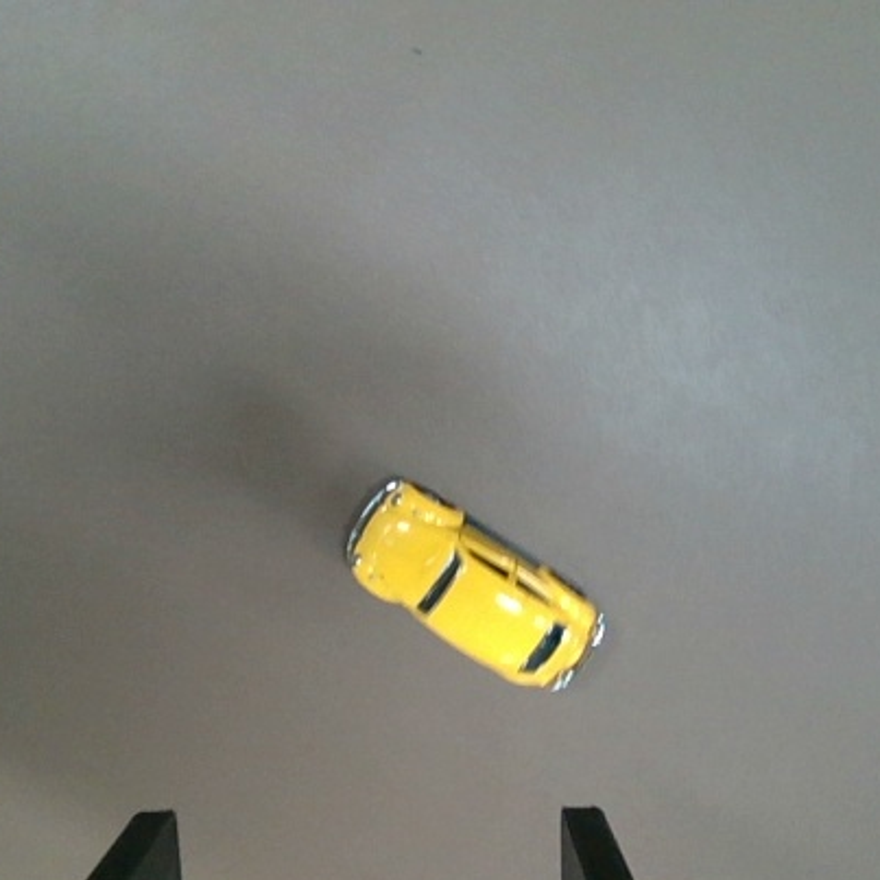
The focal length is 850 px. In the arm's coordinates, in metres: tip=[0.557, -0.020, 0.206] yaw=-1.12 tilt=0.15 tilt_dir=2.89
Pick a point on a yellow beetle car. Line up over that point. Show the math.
Yellow beetle car: pixel (418, 551)
Going straight down, the gripper lands at: (438, 578)
Gap right in the picture ≈ -0.008 m
Gap up in the picture ≈ 0.009 m
Picture right, in the arm's axes = (cos(yaw), sin(yaw)) = (cos(-1.12), sin(-1.12)) = (0.436, -0.900)
Picture up, in the arm's axes = (-sin(yaw), cos(yaw)) = (0.900, 0.436)
Move = gap right × picture right + gap up × picture up = -0.008 × (0.436, -0.900) + 0.009 × (0.900, 0.436) = (0.005, 0.011) m
Goal = tip + move = (0.557, -0.020) + (0.005, 0.011) = (0.562, -0.009) m
Length of the move = √(0.005² + 0.011²) = 0.012 m
Lined up already (within 0.02 m)? 0.012 < 0.02, so yes
